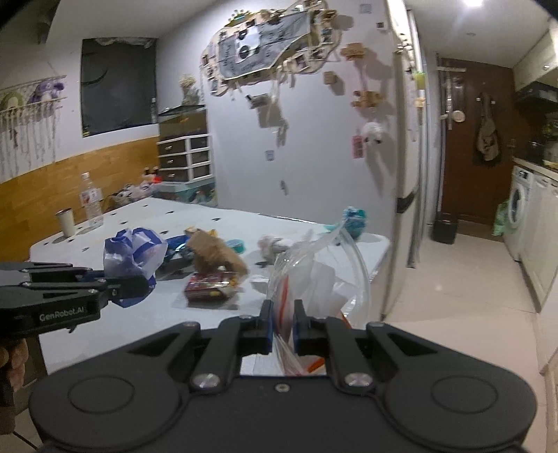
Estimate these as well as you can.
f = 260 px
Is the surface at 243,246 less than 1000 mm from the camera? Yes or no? Yes.
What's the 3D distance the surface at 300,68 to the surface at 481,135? From the surface at 300,68 to the surface at 481,135 it is 2413 mm.
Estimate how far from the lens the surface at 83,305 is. The surface at 83,305 appears at a camera distance of 112 mm.
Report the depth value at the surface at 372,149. The picture puts the surface at 372,149 at a depth of 1041 mm.
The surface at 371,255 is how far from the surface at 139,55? As the crow flies, the surface at 139,55 to the surface at 371,255 is 2246 mm.
